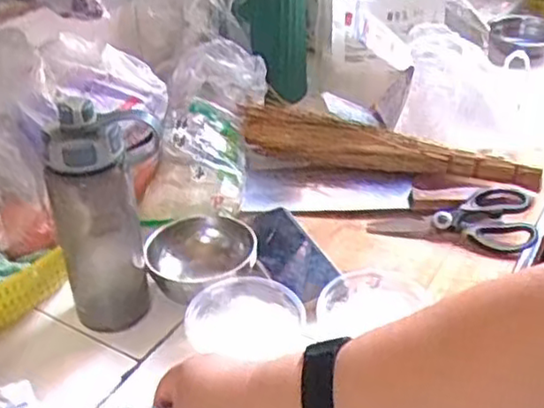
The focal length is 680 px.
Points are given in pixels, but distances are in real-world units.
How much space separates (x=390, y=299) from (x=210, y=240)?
219 millimetres

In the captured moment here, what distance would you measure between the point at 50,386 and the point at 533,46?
1.12 meters

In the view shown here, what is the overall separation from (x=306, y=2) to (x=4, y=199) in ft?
1.88

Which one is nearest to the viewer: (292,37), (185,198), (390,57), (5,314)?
(5,314)

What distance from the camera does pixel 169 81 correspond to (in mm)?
973

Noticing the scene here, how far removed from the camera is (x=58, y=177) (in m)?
0.63

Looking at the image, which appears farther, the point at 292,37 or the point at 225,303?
the point at 292,37

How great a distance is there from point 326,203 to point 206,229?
0.26 metres

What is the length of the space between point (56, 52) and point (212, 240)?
277mm

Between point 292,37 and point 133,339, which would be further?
point 292,37

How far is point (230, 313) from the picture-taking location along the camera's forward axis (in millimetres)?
711

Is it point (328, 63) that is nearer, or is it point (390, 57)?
point (390, 57)

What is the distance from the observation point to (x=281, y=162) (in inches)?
38.85

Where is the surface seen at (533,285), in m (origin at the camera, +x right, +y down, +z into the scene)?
(0.123, 0.038, 0.315)

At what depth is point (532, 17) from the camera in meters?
1.48

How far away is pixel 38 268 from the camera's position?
715mm

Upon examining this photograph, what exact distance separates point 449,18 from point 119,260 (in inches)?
28.05

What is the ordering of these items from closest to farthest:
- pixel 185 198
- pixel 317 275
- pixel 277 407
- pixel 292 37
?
pixel 277 407
pixel 317 275
pixel 185 198
pixel 292 37

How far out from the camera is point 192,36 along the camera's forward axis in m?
0.99

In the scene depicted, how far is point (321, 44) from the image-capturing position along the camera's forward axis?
3.893 feet

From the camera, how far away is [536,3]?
1.60 m

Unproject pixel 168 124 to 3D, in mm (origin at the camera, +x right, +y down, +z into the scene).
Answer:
(-140, -108, 921)

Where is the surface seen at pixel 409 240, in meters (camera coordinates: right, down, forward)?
(0.171, 0.046, 0.839)
